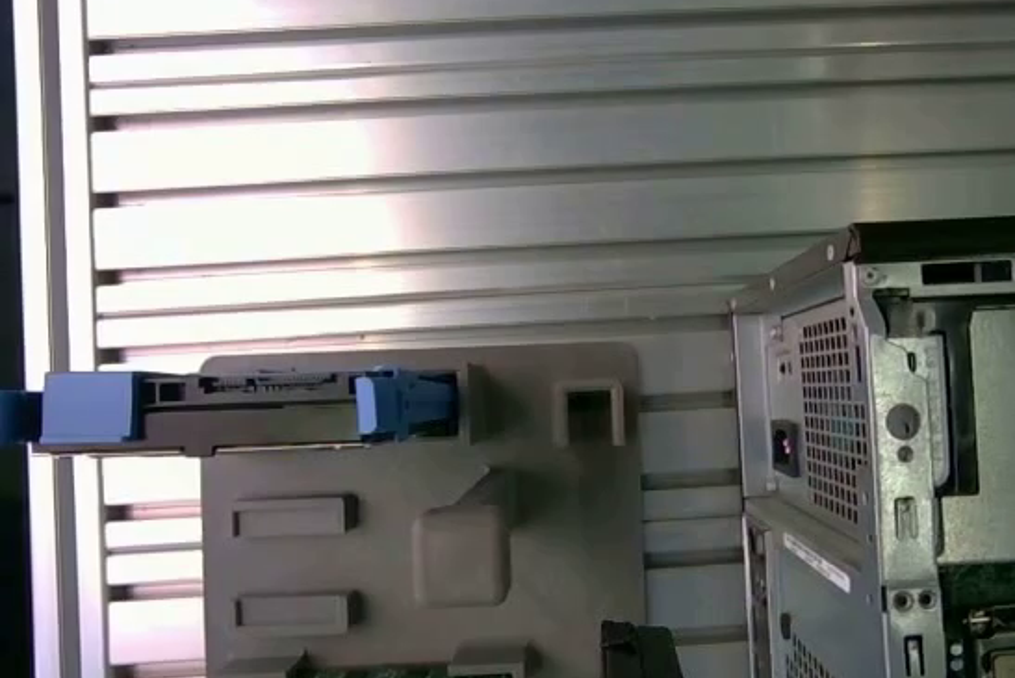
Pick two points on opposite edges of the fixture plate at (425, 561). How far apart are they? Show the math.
Real span ≈ 21.5 cm
Edges: (205, 570), (643, 555)
Span in the image = √((643 - 205)² + (570 - 555)²) = 438 px
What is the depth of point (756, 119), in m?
0.381
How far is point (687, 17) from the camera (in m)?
0.381
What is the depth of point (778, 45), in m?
0.382
